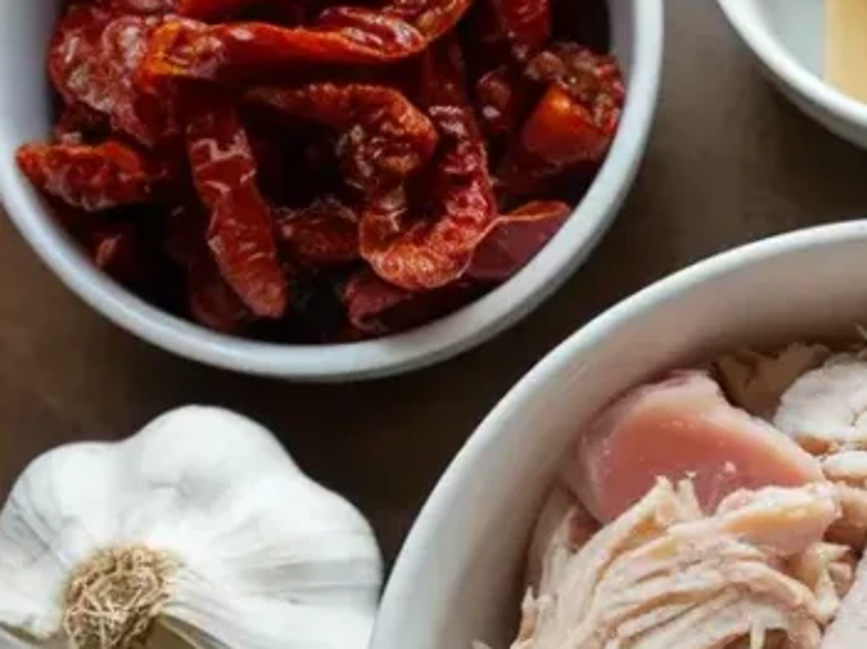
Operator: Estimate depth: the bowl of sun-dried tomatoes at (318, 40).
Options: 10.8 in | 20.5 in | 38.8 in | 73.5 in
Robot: 20.5 in
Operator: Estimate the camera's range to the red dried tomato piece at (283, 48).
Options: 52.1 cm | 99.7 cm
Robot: 52.1 cm
